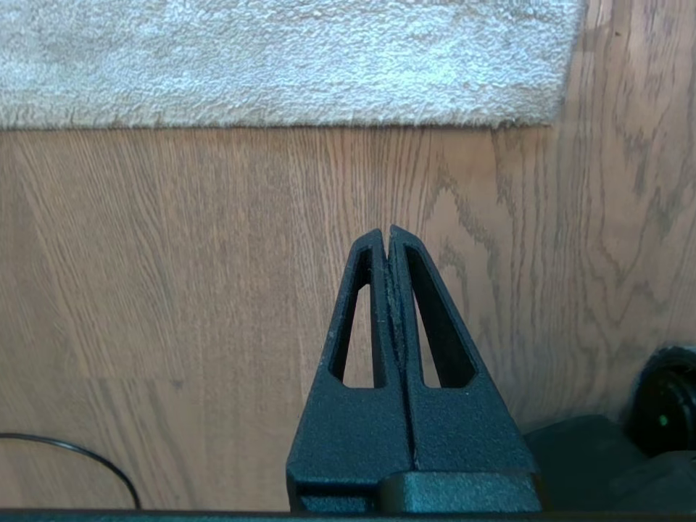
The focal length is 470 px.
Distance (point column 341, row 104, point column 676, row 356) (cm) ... 40
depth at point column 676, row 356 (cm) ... 46
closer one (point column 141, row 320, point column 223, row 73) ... point column 223, row 73
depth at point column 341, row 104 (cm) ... 39
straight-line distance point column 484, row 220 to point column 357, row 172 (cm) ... 13
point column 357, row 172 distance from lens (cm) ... 43
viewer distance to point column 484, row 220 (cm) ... 45
